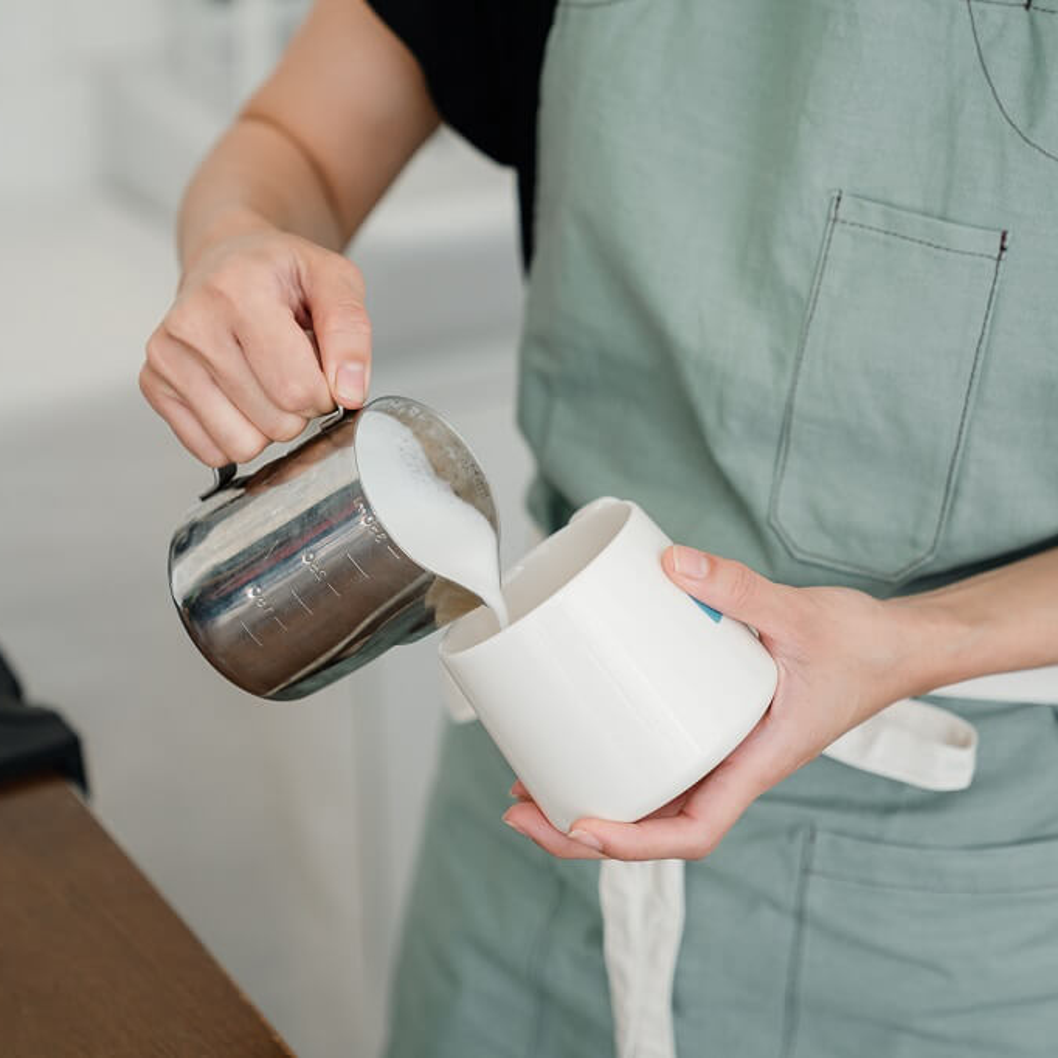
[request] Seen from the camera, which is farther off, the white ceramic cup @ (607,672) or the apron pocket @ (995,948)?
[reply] The apron pocket.
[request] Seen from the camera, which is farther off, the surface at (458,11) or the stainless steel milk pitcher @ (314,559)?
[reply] The surface at (458,11).
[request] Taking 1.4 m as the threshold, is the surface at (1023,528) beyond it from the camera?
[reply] No.
